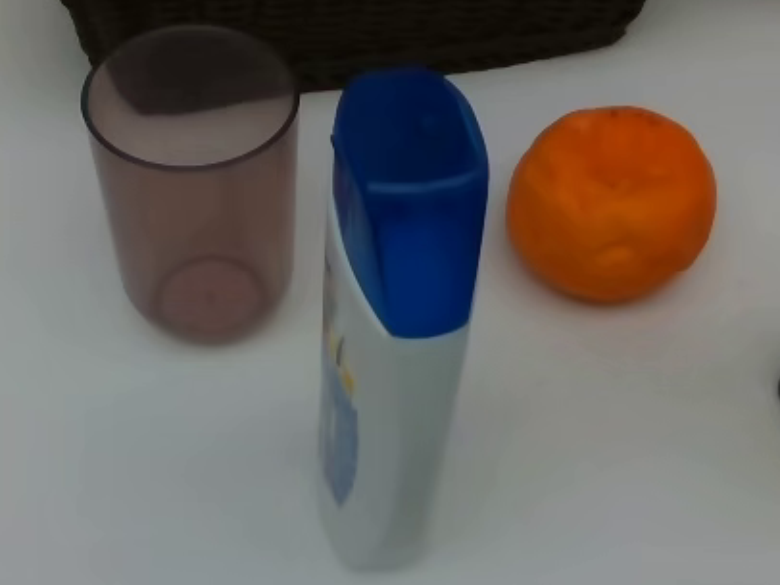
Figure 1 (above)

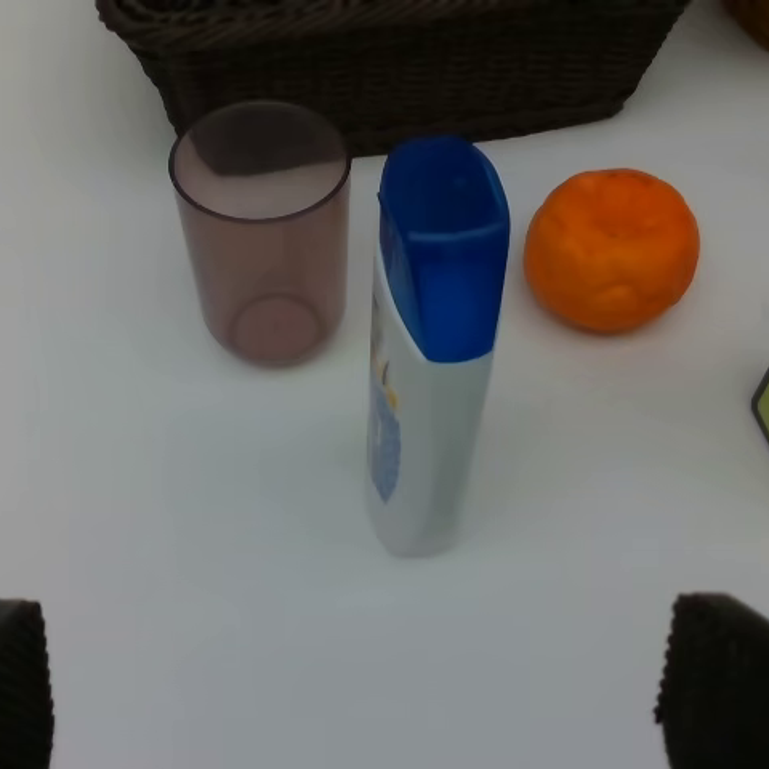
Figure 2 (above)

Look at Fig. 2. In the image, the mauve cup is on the left.
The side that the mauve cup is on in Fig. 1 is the left.
